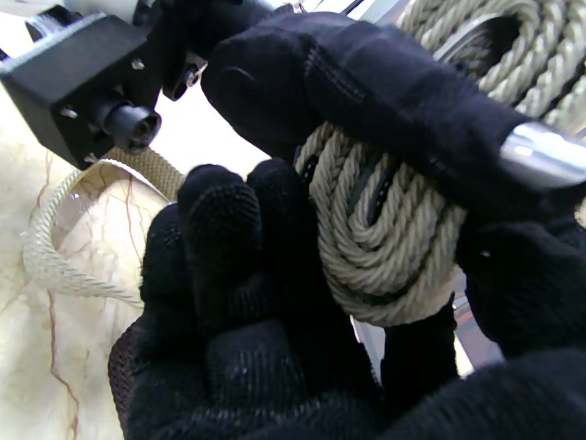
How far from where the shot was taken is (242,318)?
81 millimetres

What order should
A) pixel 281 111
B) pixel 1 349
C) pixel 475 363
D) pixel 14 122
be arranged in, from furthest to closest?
pixel 475 363 → pixel 14 122 → pixel 1 349 → pixel 281 111

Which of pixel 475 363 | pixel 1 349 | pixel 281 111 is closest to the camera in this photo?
pixel 281 111

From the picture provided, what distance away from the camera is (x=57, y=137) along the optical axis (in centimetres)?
11.1

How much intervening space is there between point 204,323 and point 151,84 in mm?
97

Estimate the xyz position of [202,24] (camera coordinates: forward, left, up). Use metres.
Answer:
(0.136, 0.035, 0.078)

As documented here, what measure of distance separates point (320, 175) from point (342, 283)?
0.031 meters

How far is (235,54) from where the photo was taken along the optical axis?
0.370ft

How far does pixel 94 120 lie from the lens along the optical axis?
11.5 centimetres

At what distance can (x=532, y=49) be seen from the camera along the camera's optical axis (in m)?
0.071

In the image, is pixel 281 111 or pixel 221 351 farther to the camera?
pixel 281 111

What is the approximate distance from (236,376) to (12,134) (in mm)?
261

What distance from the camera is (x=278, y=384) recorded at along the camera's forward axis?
0.074 m

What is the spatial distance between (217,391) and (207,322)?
1.5 cm

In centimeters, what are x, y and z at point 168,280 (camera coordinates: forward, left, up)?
(9.2, 3.3, -1.6)

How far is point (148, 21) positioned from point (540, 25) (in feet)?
0.398

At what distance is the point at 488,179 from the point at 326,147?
0.046 metres

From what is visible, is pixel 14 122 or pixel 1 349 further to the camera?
pixel 14 122

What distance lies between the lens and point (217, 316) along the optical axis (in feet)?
0.268

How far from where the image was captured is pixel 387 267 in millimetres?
83

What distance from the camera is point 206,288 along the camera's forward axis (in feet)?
0.269

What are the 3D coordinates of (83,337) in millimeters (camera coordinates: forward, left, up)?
(202, 119, -67)

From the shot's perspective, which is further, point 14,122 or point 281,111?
point 14,122
